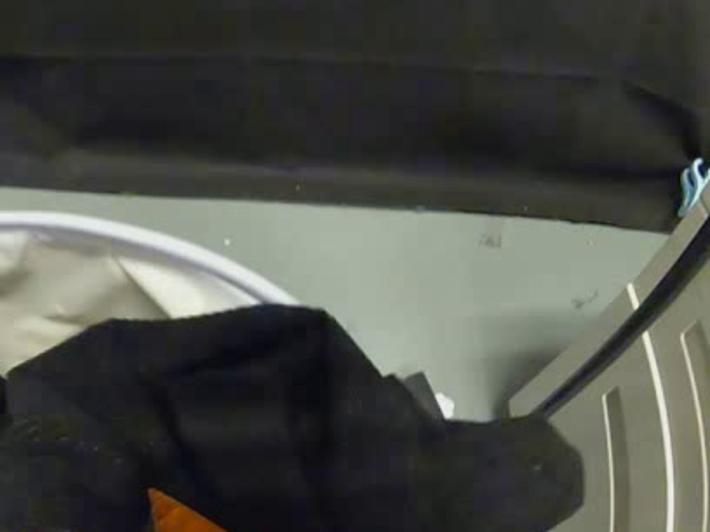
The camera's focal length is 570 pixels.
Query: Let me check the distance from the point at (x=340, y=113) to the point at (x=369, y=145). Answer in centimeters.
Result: Approximately 9.8 cm.
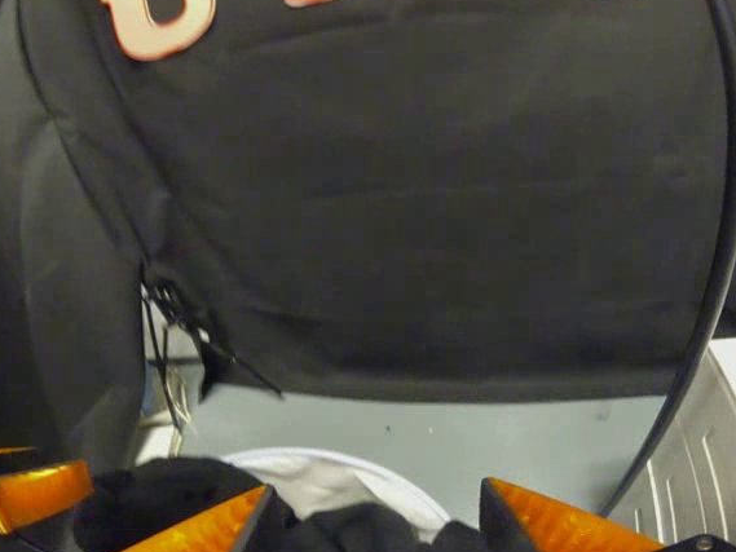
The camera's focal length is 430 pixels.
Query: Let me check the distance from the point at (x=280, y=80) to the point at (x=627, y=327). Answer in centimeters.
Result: Approximately 107.3 cm.
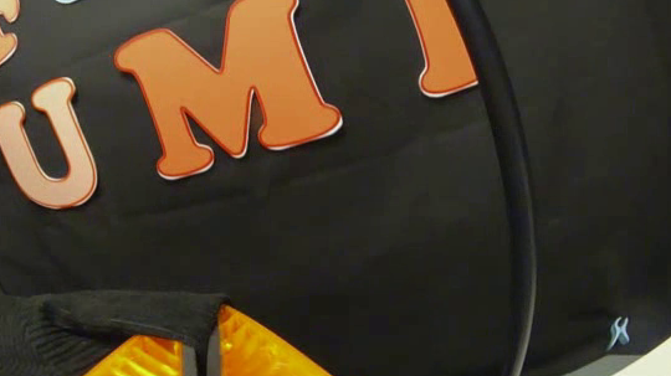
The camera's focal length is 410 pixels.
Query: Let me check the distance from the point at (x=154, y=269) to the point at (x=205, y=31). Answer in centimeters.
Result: Approximately 60.3 cm.
